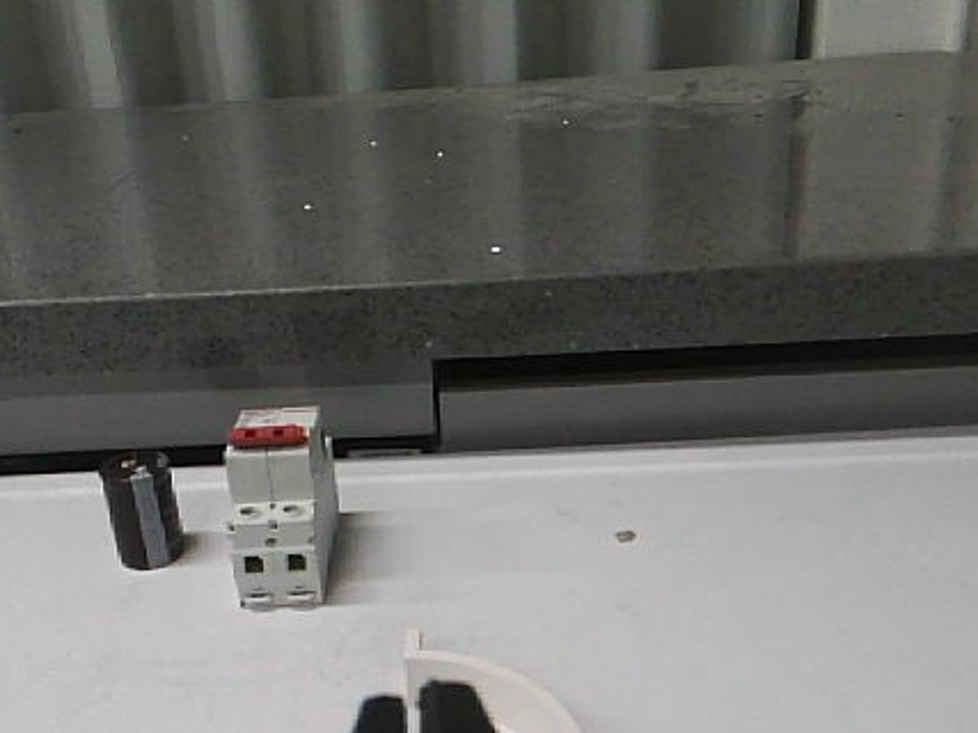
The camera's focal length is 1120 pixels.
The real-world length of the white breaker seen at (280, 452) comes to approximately 81 millimetres.
